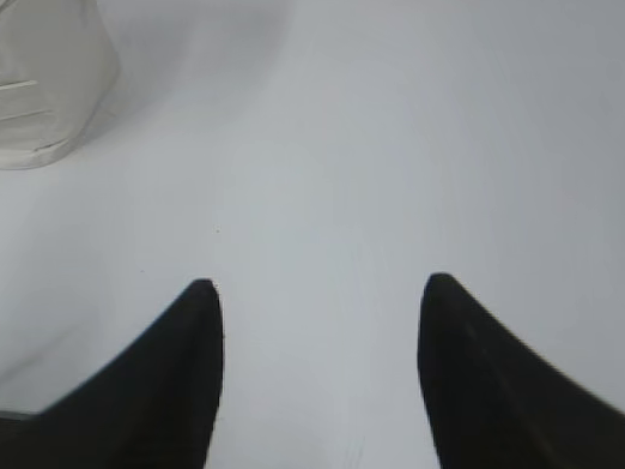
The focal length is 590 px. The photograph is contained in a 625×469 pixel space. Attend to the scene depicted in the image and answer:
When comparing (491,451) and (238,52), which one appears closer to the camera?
(491,451)

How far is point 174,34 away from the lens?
50.4 centimetres

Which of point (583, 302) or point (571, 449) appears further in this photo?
point (583, 302)

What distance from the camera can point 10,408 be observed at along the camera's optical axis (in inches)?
13.47

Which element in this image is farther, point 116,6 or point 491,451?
point 116,6

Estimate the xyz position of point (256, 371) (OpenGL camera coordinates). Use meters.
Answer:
(-0.032, -0.079, -0.347)

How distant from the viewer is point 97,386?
0.083 m

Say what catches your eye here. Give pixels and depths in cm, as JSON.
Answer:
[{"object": "bag", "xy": [16, 70], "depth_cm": 36.0}]

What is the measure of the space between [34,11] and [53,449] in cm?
35.7

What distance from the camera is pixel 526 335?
35.0 cm

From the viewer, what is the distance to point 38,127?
408mm

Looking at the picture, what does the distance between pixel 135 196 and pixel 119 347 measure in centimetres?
11.0

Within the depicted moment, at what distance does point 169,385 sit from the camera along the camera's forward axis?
3.38 inches

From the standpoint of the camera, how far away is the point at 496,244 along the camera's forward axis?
0.383 meters

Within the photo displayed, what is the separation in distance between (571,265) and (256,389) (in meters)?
0.210

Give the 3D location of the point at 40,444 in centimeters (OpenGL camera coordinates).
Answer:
(-3.1, -2.4, -7.0)

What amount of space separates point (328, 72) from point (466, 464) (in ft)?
1.363

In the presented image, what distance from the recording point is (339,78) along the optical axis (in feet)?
1.537
